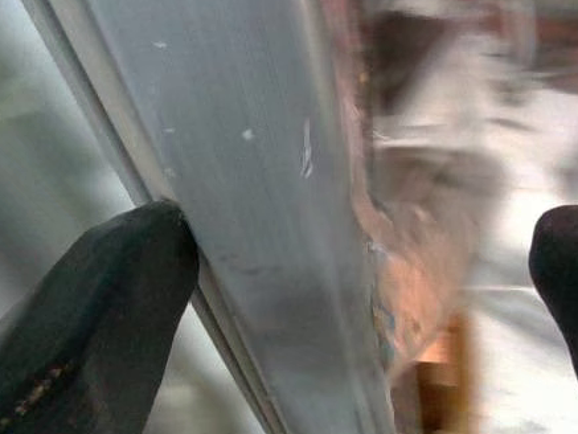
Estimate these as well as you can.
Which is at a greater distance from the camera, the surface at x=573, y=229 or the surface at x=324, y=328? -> surface at x=324, y=328
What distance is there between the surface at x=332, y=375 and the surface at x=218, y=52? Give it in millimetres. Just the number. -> 86
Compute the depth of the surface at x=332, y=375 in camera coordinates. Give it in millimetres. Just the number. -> 132
